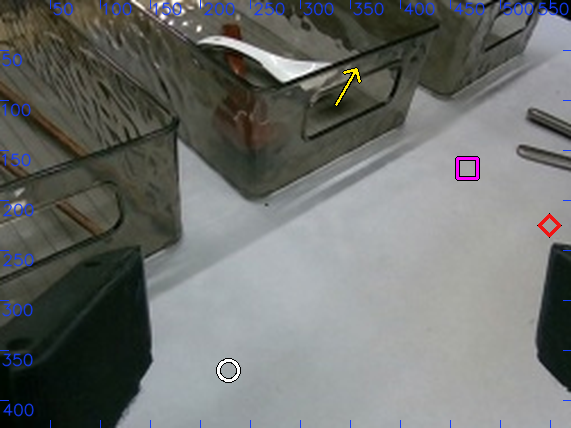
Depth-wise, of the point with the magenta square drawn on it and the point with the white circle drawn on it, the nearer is the point with the white circle drawn on it.
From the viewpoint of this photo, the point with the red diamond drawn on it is 0.306 m away.
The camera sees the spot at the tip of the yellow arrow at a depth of 0.278 m.
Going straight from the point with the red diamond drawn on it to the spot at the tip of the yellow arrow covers 0.158 m.
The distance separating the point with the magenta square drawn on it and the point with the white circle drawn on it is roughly 0.219 m.
